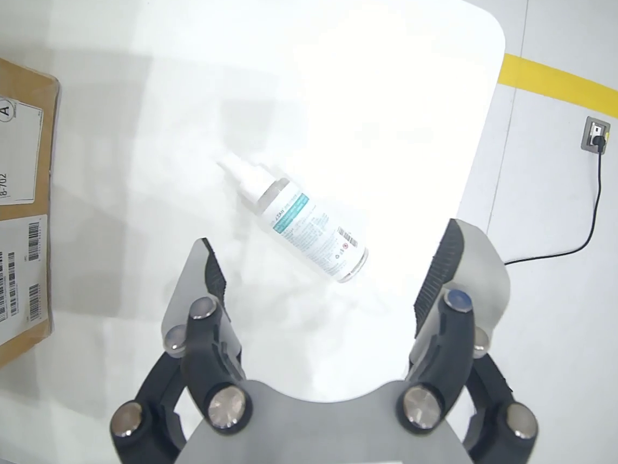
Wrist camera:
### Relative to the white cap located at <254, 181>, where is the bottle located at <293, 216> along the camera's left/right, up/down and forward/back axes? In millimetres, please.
30 millimeters right; 27 millimeters down; 1 millimeter back

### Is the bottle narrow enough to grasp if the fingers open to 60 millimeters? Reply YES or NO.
YES

